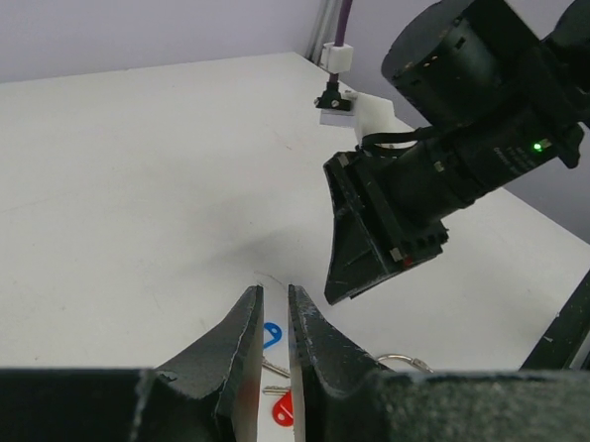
**Question:** Along the gripper's axis, how far is the blue-tagged key seen at (276, 329) ahead of the jaws? Answer in centimetres.
**Answer:** Approx. 11.6cm

**Question:** How far does the hand need to go straight ahead to be even with the red key seen at (282, 410)? Answer in centimetres.
**Answer:** Approx. 3.7cm

